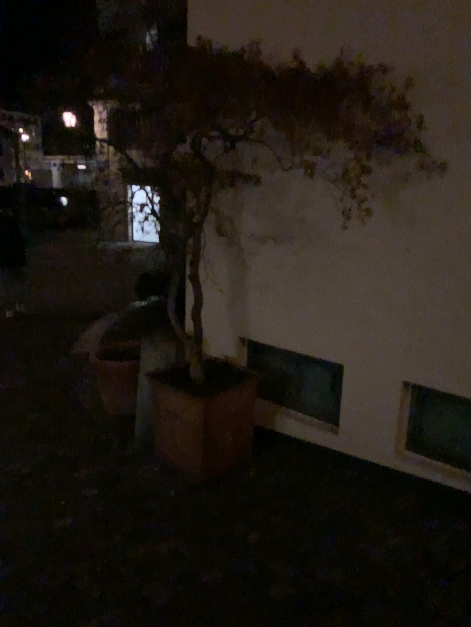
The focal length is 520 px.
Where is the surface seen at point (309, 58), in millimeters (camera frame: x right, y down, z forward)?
(391, -1302, 2709)

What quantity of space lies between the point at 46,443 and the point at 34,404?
834 millimetres

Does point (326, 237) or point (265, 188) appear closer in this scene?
point (326, 237)

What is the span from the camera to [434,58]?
7.59ft

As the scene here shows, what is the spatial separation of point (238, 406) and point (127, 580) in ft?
3.52

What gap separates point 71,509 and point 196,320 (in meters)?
1.29

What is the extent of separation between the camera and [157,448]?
3100 millimetres

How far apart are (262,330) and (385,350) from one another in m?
0.81

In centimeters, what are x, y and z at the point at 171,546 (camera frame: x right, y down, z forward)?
(-28, 107, 231)

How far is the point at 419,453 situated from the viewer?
2.69 metres

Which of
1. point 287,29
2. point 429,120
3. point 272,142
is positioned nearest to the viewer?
point 272,142

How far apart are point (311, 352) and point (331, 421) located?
1.40ft

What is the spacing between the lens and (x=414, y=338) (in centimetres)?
257

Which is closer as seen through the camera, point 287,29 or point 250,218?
point 287,29

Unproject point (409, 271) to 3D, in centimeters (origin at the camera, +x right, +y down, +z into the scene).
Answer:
(86, -17, 254)

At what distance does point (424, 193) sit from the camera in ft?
7.97

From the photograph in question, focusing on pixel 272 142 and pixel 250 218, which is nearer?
pixel 272 142

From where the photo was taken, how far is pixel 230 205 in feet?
10.3

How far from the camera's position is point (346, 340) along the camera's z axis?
2.83 m

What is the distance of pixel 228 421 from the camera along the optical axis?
112 inches

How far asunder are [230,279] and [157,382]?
0.80 meters

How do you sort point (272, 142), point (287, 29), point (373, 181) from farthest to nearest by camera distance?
1. point (287, 29)
2. point (373, 181)
3. point (272, 142)

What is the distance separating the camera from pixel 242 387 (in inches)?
114
